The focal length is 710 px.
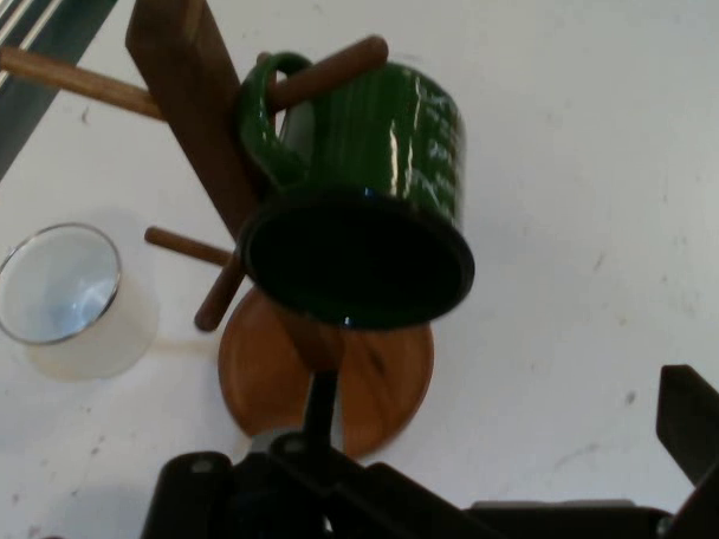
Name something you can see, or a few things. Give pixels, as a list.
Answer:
- clear glass cup (66, 299)

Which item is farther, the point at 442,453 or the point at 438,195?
the point at 442,453

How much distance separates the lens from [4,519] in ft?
1.576

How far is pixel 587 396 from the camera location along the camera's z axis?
466 millimetres

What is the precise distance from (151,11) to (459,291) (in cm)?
14.6

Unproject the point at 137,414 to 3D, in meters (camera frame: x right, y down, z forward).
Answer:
(-0.154, 0.101, 0.503)

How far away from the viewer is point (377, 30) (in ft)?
2.107

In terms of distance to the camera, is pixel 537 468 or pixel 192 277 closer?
pixel 537 468

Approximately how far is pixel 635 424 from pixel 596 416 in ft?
0.078

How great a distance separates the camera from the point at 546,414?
464 mm

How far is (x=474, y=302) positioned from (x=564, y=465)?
124mm

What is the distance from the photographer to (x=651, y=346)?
47.6 cm

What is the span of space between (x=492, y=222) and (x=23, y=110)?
1.927 ft

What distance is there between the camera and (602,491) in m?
0.439

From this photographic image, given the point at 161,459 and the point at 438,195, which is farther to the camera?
the point at 161,459

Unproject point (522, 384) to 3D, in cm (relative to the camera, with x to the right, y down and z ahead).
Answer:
(10.8, 7.7, 47.5)

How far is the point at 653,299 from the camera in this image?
0.491 meters

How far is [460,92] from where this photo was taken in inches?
23.48
